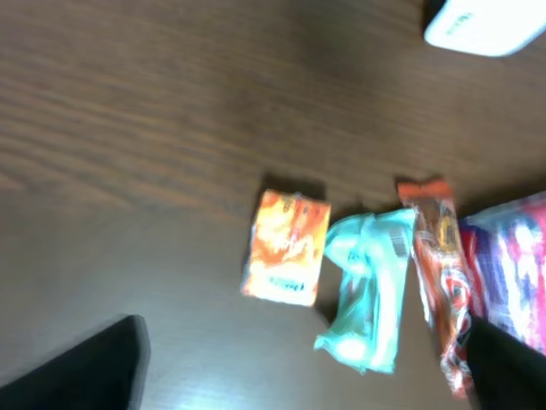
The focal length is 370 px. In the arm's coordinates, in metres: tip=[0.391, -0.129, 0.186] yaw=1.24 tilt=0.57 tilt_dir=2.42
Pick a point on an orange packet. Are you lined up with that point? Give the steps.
Orange packet: pixel (292, 216)
Where the gripper would land: (240, 264)
Error right in the image ~ 0.034 m
Error up in the image ~ 0.036 m
Image right, in the arm's axes = (cos(yaw), sin(yaw)) = (cos(1.24), sin(1.24)) = (0.325, 0.946)
Image up, in the arm's axes = (-sin(yaw), cos(yaw)) = (-0.946, 0.325)
Move = error right * image right + error up * image up = 0.034 * (0.325, 0.946) + 0.036 * (-0.946, 0.325) = (-0.023, 0.044) m
Goal = tip + move = (0.391, -0.129) + (-0.023, 0.044) = (0.368, -0.085) m
Distance to move = sqrt((-0.023)**2 + 0.044**2) = 0.050 m
Lined up (within 0.02 m)? 0.050 >= 0.02, so no
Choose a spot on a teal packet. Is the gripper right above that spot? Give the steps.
Teal packet: pixel (369, 248)
Where the gripper would land: (240, 264)
Error right in the image ~ 0.087 m
Error up in the image ~ 0.014 m
Image right, in the arm's axes = (cos(yaw), sin(yaw)) = (cos(1.24), sin(1.24)) = (0.325, 0.946)
Image up, in the arm's axes = (-sin(yaw), cos(yaw)) = (-0.946, 0.325)
Move = error right * image right + error up * image up = 0.087 * (0.325, 0.946) + 0.014 * (-0.946, 0.325) = (0.015, 0.087) m
Goal = tip + move = (0.391, -0.129) + (0.015, 0.087) = (0.406, -0.042) m
Distance to move = sqrt(0.015**2 + 0.087**2) = 0.088 m
Lined up (within 0.02 m)? 0.088 >= 0.02, so no
